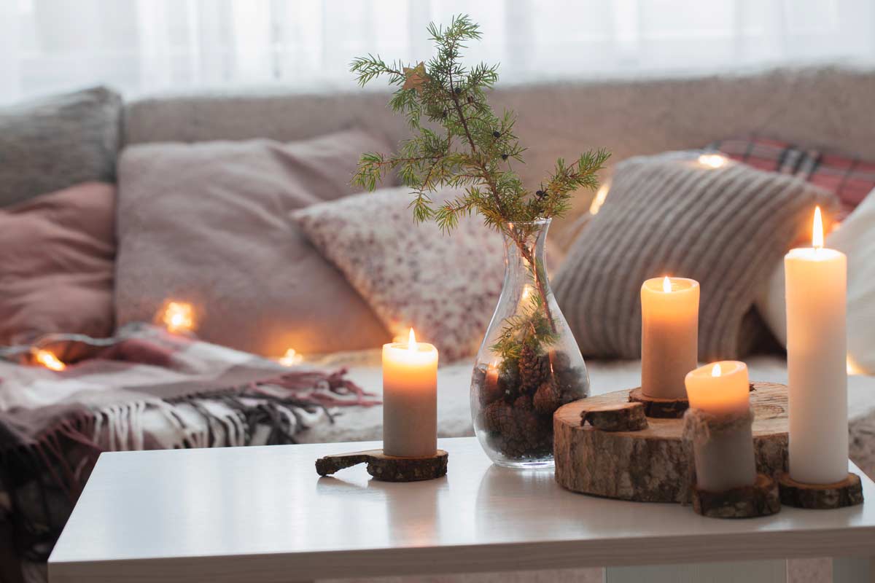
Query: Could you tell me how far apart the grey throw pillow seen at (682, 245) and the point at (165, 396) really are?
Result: ~0.81 m.
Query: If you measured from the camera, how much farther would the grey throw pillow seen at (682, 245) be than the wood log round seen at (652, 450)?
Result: ~0.98 m.
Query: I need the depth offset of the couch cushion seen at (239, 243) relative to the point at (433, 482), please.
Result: ~1.16 m.
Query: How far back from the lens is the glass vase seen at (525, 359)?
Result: ~1.51 m.
